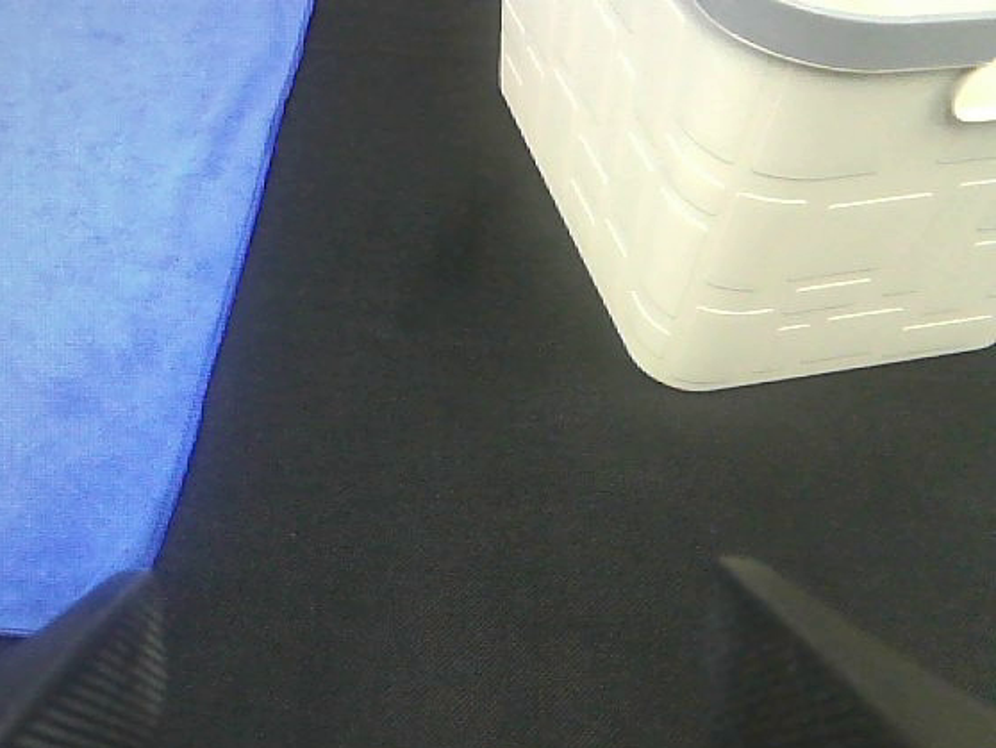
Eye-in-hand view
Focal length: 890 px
1. Which way and how far, horizontally and vertically, to line the fingers up with the bin at (764, 199)? Roughly is fine.
5 inches to the right and 1 inch up in the tool frame.
2. How much further along its pointing direction must the tool tip go to reach the level of the bin at (764, 199)? Roughly is fine.
Something like 10 inches.
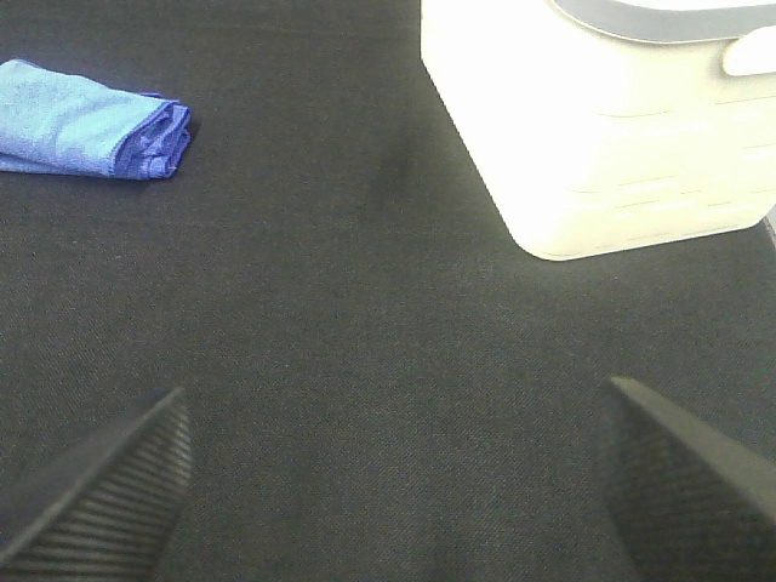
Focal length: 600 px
3. Which way and how far, horizontally and vertically, to line the fingers up with the bin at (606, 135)? Roughly is fine.
5 inches to the right and 1 inch up in the tool frame.
4. How much further along its pointing direction must the tool tip go to reach the level of the bin? Roughly is fine.
Something like 10 inches.
